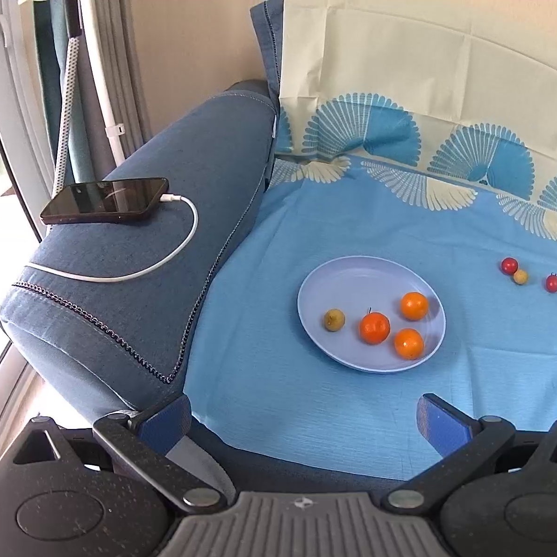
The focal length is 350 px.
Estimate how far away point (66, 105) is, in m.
0.485
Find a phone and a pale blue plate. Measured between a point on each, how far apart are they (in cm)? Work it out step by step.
Phone: pixel (119, 201), depth ≈ 32.3 cm
Pale blue plate: pixel (356, 283), depth ≈ 47.5 cm
Difference in the image plane ≈ 28.1 cm
Depth difference = 47.5 - 32.3 = 15.2 cm
Total distance = √(difference in the image plane² + depth difference²) = √(28.1² + 15.2²) = 31.9 cm
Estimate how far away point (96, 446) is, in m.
0.080
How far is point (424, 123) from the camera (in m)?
0.611
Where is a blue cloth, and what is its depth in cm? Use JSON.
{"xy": [524, 355], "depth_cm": 41.1}
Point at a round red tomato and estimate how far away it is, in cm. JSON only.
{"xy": [509, 264], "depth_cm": 50.8}
